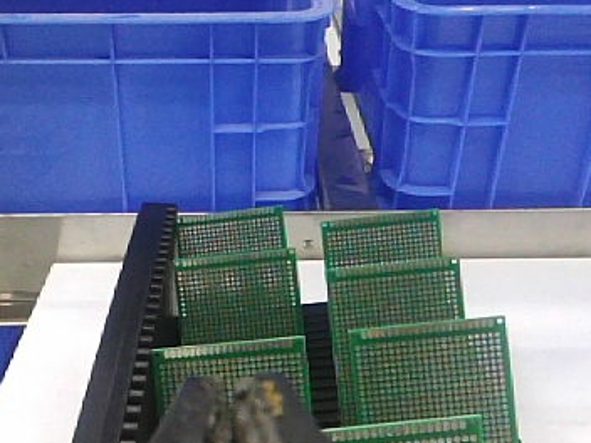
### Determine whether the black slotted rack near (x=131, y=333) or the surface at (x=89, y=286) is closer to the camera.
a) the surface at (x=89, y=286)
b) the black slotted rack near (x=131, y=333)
b

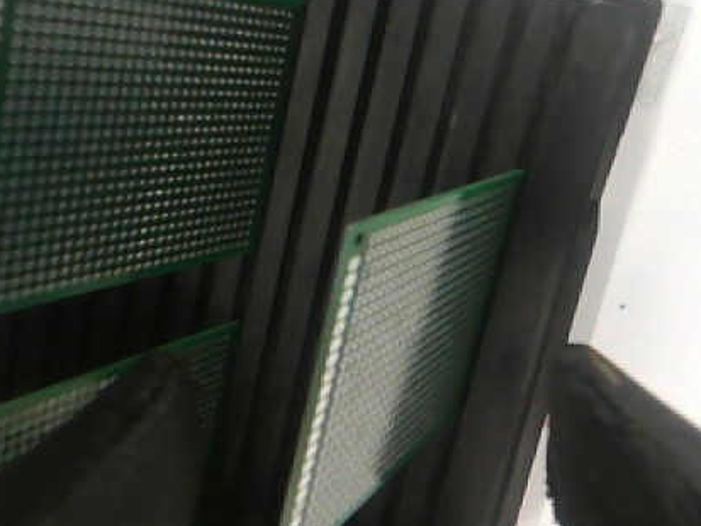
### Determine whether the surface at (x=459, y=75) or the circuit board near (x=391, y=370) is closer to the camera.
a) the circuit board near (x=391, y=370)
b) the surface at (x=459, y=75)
a

